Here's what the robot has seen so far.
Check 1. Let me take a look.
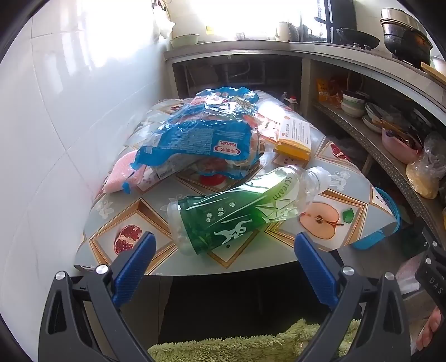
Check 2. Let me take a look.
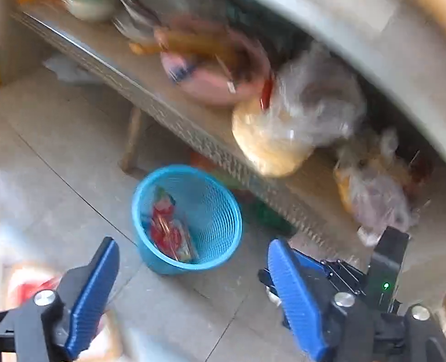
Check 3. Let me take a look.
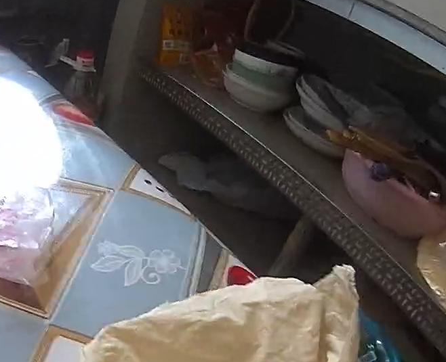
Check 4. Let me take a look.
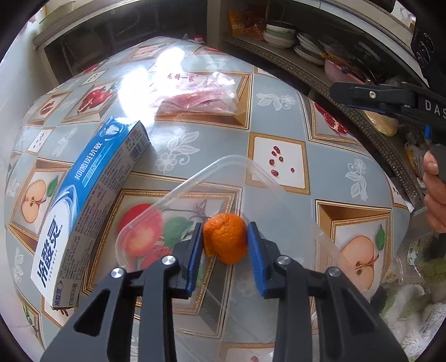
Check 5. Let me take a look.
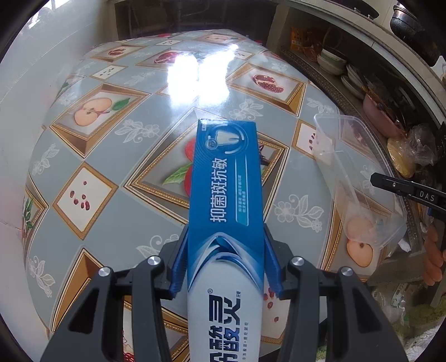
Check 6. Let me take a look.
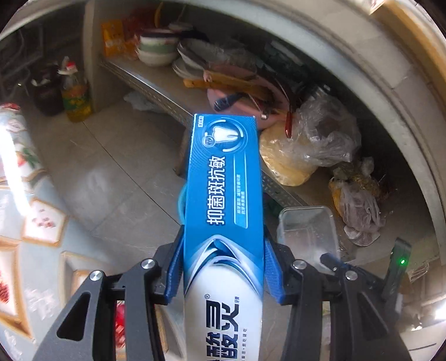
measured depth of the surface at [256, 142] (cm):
12.0
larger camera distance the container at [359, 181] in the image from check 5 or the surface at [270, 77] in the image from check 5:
surface at [270, 77] in the image from check 5
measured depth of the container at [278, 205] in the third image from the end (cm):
15.0
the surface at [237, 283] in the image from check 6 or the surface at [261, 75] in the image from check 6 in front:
surface at [237, 283] in the image from check 6
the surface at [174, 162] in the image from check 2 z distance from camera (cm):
94.9
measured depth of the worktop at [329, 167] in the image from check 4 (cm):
16.9
